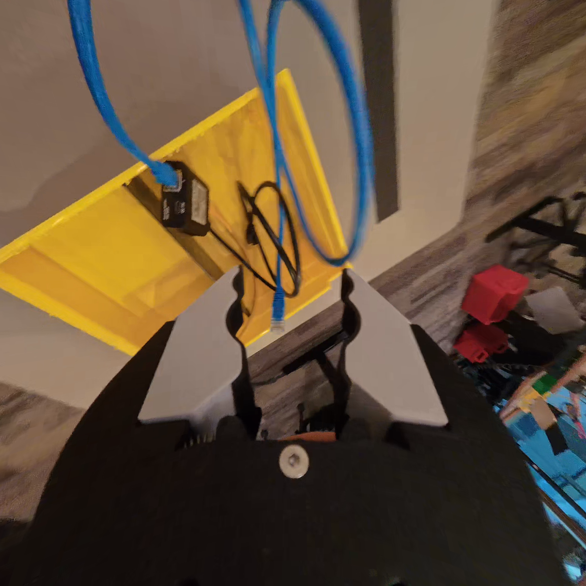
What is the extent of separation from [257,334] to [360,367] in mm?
247

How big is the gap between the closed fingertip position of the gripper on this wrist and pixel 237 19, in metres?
0.242

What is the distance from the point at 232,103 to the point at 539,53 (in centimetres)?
180.8

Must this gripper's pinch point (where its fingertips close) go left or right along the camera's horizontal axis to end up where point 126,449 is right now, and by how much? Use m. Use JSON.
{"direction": "left", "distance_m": 0.037}

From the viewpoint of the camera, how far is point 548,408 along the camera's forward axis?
2399 mm

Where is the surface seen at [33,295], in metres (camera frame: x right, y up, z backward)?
(-0.243, -0.003, -0.230)

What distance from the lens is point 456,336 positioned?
9.089ft

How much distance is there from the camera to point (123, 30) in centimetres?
19.7

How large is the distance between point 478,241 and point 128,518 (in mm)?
2345

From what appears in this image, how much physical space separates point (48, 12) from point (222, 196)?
0.566 ft

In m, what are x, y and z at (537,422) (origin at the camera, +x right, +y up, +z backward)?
(2.513, -1.329, -2.522)

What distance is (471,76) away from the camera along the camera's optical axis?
1.105 feet

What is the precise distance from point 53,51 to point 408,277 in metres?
1.849

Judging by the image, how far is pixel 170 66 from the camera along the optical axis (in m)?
0.218

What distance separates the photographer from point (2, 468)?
125.4 centimetres

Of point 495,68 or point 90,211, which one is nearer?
point 90,211

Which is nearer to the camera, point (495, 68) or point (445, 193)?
point (445, 193)

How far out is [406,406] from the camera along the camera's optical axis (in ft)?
0.210

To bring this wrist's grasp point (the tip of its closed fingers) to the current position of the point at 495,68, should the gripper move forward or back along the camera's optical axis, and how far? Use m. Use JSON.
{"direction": "forward", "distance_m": 0.937}

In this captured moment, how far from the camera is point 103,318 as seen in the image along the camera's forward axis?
28.4 centimetres

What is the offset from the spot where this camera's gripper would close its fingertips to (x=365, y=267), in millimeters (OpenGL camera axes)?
(140, 33, -320)

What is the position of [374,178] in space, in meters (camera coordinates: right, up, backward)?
(0.123, 0.172, -0.368)

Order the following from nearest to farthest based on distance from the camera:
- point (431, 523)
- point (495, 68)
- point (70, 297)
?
point (431, 523) < point (70, 297) < point (495, 68)

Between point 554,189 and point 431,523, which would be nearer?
point 431,523

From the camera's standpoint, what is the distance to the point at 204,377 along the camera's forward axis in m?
0.071

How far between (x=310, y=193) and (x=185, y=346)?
0.720 ft

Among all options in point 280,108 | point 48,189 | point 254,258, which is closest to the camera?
point 280,108
